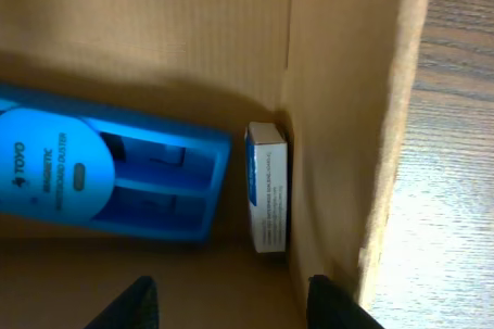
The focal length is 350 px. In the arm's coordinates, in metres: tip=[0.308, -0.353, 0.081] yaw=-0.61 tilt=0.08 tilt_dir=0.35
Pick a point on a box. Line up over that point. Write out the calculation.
Box: pixel (266, 144)
Spot straight below the gripper: (228, 181)
Gap right in the image ≈ 0.015 m
Gap up in the image ≈ 0.022 m
Image right, in the arm's axes = (cos(yaw), sin(yaw)) = (cos(-0.61), sin(-0.61)) = (0.820, -0.573)
Image up, in the arm's axes = (-sin(yaw), cos(yaw)) = (0.573, 0.820)
Move = gap right × image right + gap up × image up = 0.015 × (0.820, -0.573) + 0.022 × (0.573, 0.820) = (0.025, 0.009) m
Target = tip + move = (0.308, -0.353) + (0.025, 0.009) = (0.333, -0.344) m
Distance to move = √(0.025² + 0.009²) = 0.027 m
Lined up to begin with (within 0.02 m)? 0.027 ≥ 0.02, so no
